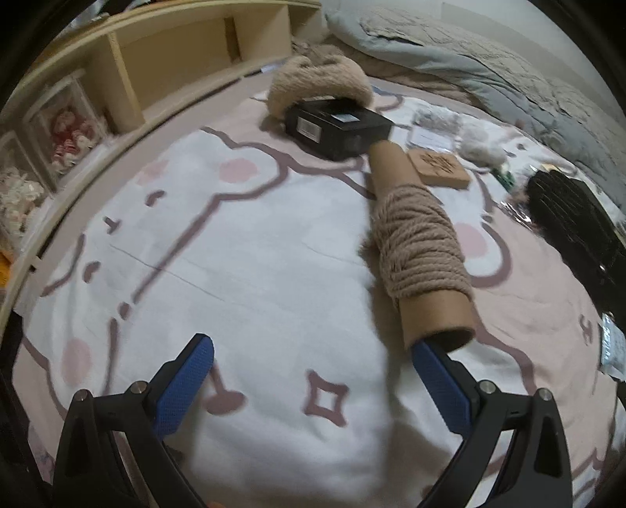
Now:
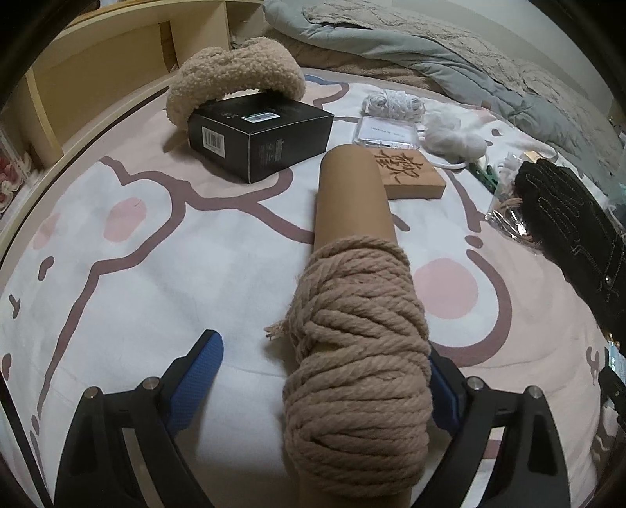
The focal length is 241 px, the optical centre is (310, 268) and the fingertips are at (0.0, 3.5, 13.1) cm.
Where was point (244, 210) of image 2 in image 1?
[335, 177]
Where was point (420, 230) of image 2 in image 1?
[450, 205]
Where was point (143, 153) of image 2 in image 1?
[241, 129]
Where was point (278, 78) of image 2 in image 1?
[356, 91]
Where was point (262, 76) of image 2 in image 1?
[346, 88]
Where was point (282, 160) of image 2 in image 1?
[358, 150]
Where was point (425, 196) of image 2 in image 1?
[455, 187]
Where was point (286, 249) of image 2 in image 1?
[362, 201]
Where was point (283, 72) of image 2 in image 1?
[361, 87]
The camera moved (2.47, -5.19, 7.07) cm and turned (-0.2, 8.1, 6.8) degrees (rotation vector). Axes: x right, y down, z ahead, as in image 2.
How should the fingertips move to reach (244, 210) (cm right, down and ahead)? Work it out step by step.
Match in image 1: (335, 177)
Lens distortion: too large to triangulate
Depth ≈ 15.5 cm
Right of the camera ≈ -4.5 cm
Down from the camera ≈ -3.9 cm
From the fingertips = (right, down, depth) - fingertips = (-4.5, -3.9, 15.5) - (0.0, 3.5, 13.1) = (-4.5, -7.4, 2.4) cm
If I closed now, would that point be between the fingertips? no
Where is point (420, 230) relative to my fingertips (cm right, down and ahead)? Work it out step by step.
Match in image 1: (450, 205)
Lens distortion: too large to triangulate
Depth ≈ 15.5 cm
Right of the camera ≈ 7.7 cm
Down from the camera ≈ -2.6 cm
From the fingertips = (right, down, depth) - fingertips = (7.7, -2.6, 15.5) - (0.0, 3.5, 13.1) = (7.7, -6.1, 2.4) cm
If I closed now, would that point be between the fingertips? no
